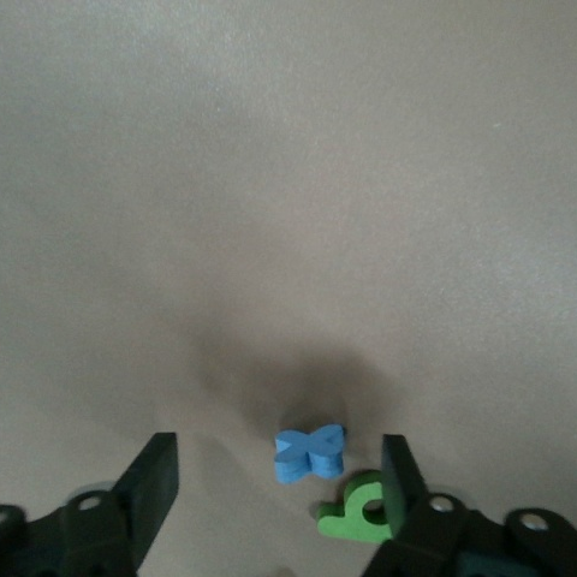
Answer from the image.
### State the lateral offset of the green lowercase letter at x=355, y=513 with respect to the gripper tips. Use centimeters.
Right 2.7 centimetres

